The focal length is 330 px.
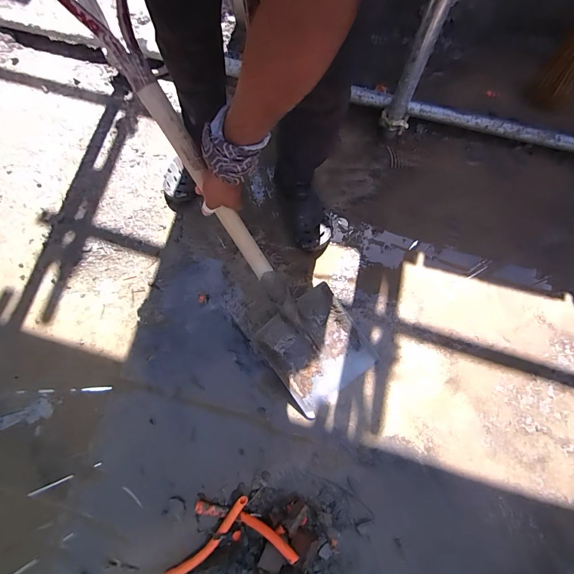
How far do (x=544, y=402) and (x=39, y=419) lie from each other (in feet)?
4.361

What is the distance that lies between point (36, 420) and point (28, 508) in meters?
0.204

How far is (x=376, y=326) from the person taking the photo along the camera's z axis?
922mm

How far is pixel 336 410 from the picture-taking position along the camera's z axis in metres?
0.867

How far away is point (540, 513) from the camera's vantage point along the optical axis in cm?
79.8

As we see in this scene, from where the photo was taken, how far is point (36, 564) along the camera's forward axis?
769 mm

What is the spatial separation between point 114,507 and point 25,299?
627 millimetres

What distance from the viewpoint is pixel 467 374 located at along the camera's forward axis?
88.0 centimetres

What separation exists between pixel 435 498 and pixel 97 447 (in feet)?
2.807

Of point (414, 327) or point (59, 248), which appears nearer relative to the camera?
point (414, 327)

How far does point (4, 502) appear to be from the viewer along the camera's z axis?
2.646 ft

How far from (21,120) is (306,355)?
4.065 feet

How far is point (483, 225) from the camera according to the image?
1.022 meters

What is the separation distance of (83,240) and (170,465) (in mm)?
696

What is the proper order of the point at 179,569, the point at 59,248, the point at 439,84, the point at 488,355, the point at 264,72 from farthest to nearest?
the point at 439,84 → the point at 59,248 → the point at 488,355 → the point at 179,569 → the point at 264,72

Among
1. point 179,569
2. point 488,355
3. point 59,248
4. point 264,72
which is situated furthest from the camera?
point 59,248

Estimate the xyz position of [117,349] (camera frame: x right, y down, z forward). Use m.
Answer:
(-0.470, 0.173, 0.923)

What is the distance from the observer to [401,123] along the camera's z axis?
3.297 feet

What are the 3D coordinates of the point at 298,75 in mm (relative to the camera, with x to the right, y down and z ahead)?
(12, -226, 361)

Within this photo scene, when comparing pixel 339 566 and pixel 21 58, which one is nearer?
pixel 339 566

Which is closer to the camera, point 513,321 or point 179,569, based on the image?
point 179,569

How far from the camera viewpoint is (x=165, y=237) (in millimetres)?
1018

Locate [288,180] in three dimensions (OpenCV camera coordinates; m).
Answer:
(0.004, -0.260, 0.817)
